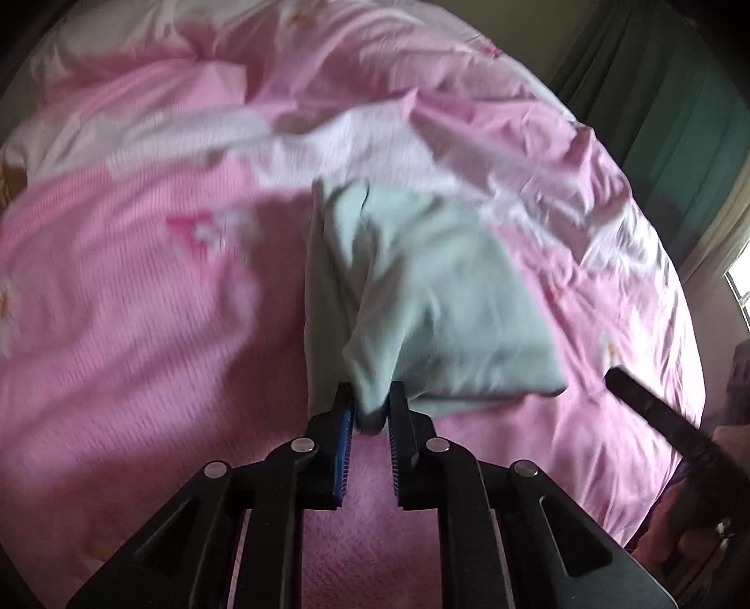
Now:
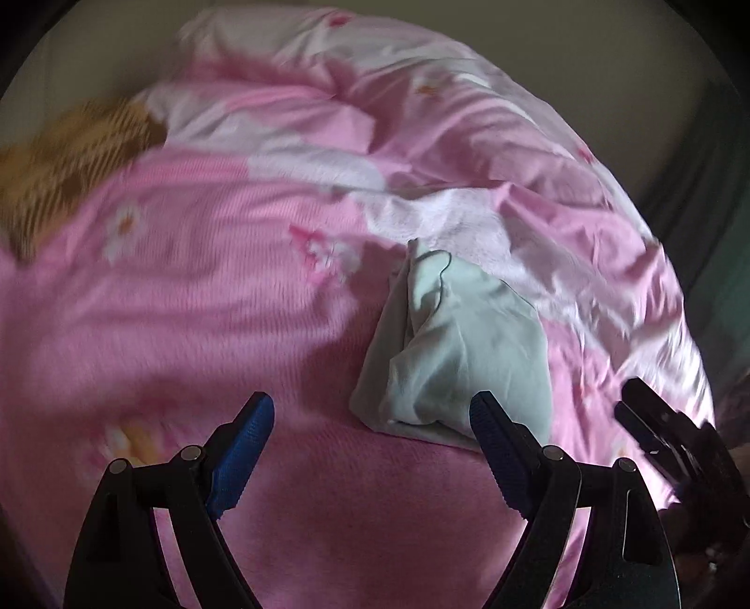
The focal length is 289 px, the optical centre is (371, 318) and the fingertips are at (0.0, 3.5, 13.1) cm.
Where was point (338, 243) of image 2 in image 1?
[229, 216]
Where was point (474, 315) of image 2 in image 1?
[421, 244]
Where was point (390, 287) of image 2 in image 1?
[305, 246]
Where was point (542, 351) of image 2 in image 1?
[509, 263]
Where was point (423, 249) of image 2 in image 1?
[332, 187]
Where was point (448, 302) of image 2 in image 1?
[385, 239]
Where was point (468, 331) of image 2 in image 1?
[424, 266]
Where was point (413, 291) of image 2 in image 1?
[339, 241]
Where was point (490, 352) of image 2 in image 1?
[459, 284]
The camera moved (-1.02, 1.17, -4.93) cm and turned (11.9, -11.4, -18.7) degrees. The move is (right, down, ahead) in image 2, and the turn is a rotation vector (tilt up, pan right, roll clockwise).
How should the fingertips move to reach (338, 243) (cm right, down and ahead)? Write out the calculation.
Same point in image 1: (229, 216)
Lens distortion: too large to triangulate
Depth by eye ≈ 24.6 cm
Right of the camera = (x - centre x) * depth / focal length = (338 - 371) * 24.6 / 289 = -2.8 cm
Down from the camera = (y - centre y) * depth / focal length = (243 - 318) * 24.6 / 289 = -6.4 cm
From the fingertips = (right, down, depth) - fingertips = (-2.8, -6.4, 24.6) - (0.0, 3.5, 13.1) = (-2.8, -9.9, 11.5) cm
Is that point where the fingertips would close? no
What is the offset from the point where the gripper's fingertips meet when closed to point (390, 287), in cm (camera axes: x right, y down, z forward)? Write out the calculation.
Same point in image 1: (305, 246)
Lens distortion: too large to triangulate
Depth by eye ≈ 23.5 cm
Right of the camera = (x - centre x) * depth / focal length = (390 - 371) * 23.5 / 289 = 1.5 cm
Down from the camera = (y - centre y) * depth / focal length = (287 - 318) * 23.5 / 289 = -2.5 cm
From the fingertips = (right, down, depth) - fingertips = (1.5, -2.5, 23.5) - (0.0, 3.5, 13.1) = (1.5, -6.0, 10.4) cm
Is that point where the fingertips would close? no
